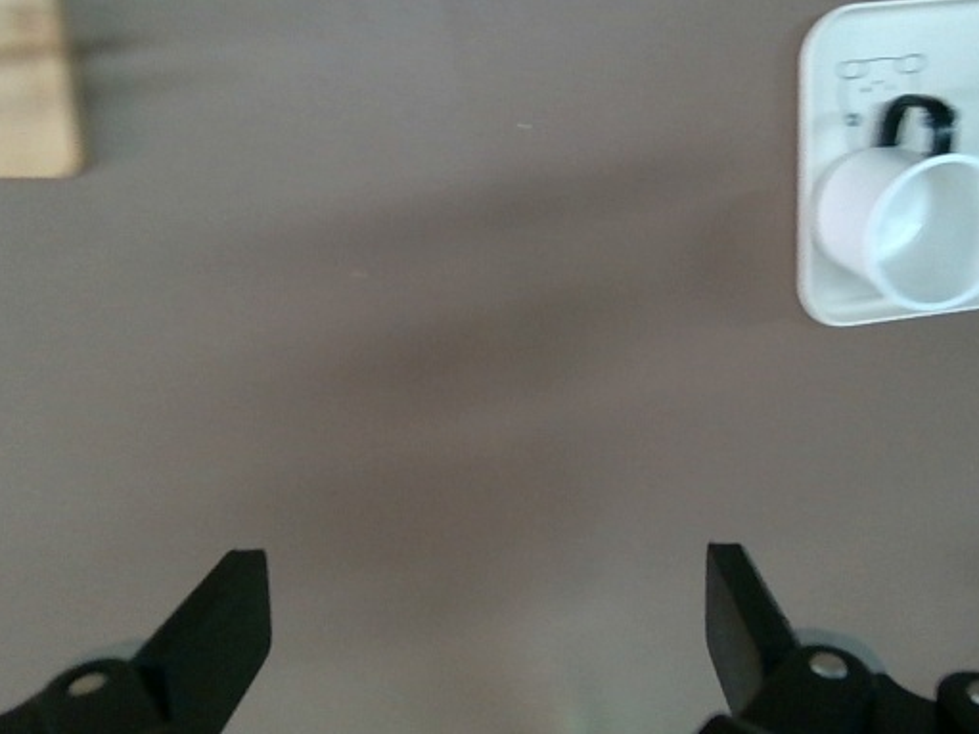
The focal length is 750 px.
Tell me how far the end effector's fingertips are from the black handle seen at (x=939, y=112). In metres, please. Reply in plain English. I'd put it at 0.446 m.
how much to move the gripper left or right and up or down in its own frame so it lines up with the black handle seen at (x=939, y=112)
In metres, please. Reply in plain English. Go 0.268 m right and 0.144 m up.
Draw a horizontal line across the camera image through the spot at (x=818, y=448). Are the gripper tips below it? Yes.
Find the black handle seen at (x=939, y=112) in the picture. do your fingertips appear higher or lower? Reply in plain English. The fingertips are lower in the picture.
